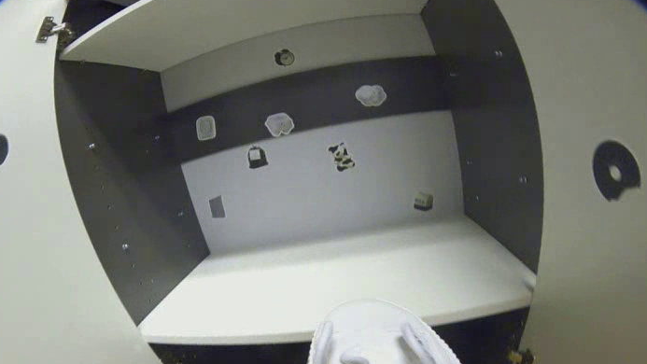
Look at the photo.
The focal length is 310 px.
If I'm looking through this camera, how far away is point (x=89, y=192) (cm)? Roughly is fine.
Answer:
About 28 cm from the camera.
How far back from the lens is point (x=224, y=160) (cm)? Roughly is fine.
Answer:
I'd say 51 cm.
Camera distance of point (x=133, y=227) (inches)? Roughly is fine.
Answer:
Close to 14 in.
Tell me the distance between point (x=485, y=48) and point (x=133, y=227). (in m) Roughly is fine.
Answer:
Close to 0.51 m.
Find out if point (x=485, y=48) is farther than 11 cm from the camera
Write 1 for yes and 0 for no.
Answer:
1
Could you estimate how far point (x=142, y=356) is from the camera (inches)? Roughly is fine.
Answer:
10 in, roughly.
